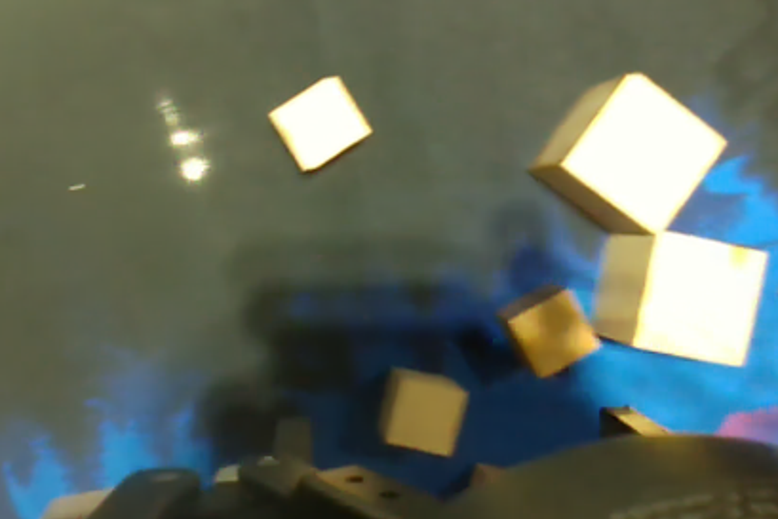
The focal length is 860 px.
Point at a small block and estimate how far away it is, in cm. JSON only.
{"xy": [423, 396], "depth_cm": 37.7}
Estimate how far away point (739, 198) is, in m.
0.416
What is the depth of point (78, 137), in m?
0.393
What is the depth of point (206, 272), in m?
0.399
